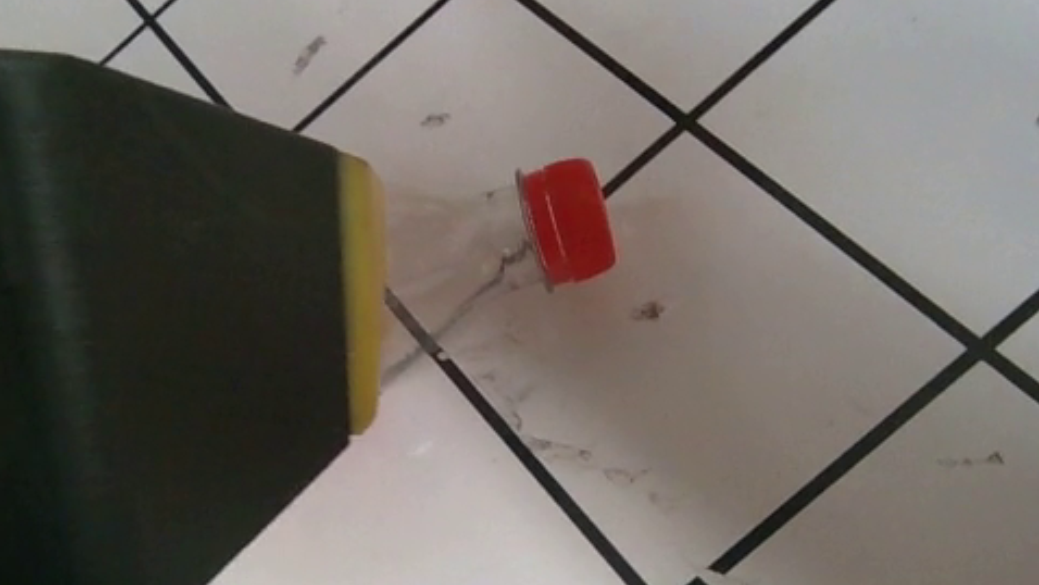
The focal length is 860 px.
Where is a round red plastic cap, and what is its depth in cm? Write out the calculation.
Position in the image: (564, 201)
Opposite edges: (554, 164), (583, 278)
Apparent size = √((583 − 554)² + (278 − 164)²) = 118 px
Actual size ≈ 2.9 cm
Distance from the camera = focal length × actual size / apparent size = 860 × 2.9 / 118 = 21.1 cm
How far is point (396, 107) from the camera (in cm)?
29.2
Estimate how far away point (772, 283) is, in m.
0.228
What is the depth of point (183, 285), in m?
0.082
